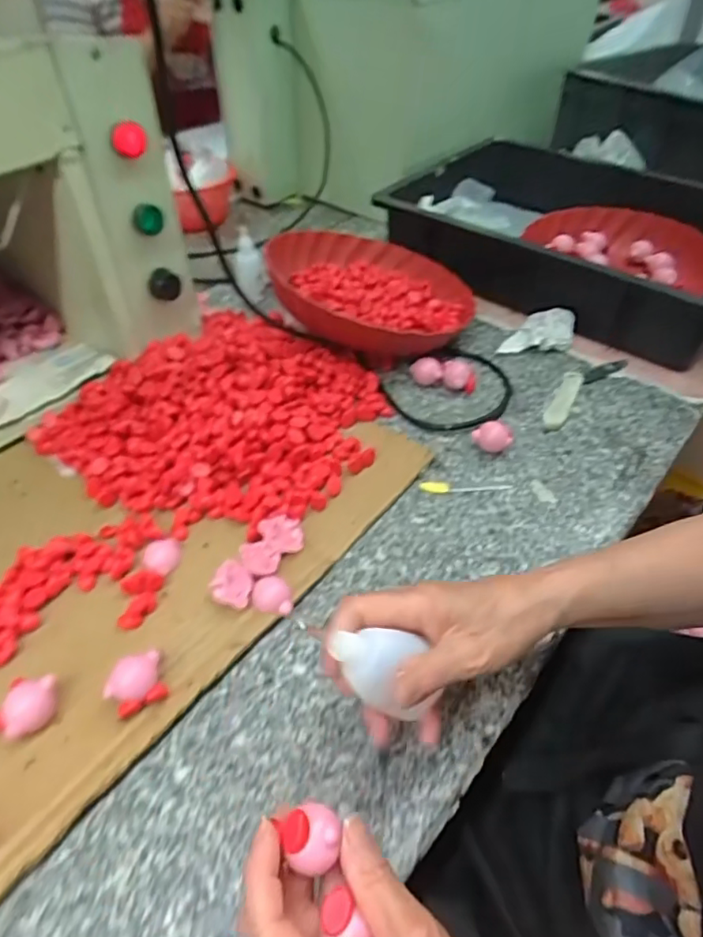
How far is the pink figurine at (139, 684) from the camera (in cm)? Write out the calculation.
Edge pixels: (103, 696), (160, 666)
Real span across the view: about 4.1 cm
Span in the image = sqrt((160 - 103)^2 + (696 - 666)^2) = 64 px
Focal length: about 580 px
Depth = focal length * real span / span in the image = 580 * 4.1 / 64 = 37.2 cm
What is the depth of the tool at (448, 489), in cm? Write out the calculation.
Edge pixels: (418, 488), (512, 488)
Real span across the view: about 8.5 cm
Span in the image = 512 - 418 = 94 px
Depth = focal length * real span / span in the image = 580 * 8.5 / 94 = 52.4 cm
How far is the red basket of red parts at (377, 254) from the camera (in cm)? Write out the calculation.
Edge pixels: (268, 242), (466, 327)
Real span across the view: about 24.6 cm
Span in the image = sqrt((466 - 268)^2 + (327 - 242)^2) = 215 px
Depth = focal length * real span / span in the image = 580 * 24.6 / 215 = 66.4 cm
